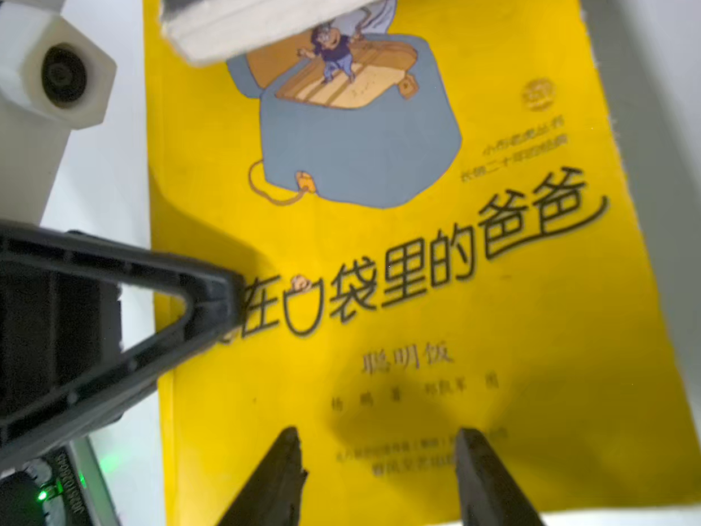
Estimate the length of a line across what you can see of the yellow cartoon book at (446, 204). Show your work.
Real size ≈ 14.1 cm
Edges: (152, 229), (627, 189)
Size in pixels = sqrt((627 - 152)^2 + (229 - 189)^2) = 477 px
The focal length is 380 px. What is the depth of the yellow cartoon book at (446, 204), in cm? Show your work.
Depth = focal length * real size / size in pixels = 380 * 14.1 / 477 = 11.2 cm
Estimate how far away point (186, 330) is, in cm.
11.0
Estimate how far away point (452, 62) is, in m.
0.109
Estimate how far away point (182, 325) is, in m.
0.108
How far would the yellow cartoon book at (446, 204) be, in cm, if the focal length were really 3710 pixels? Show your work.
Depth = focal length * real size / size in pixels = 3710 * 14.1 / 477 = 109.7 cm
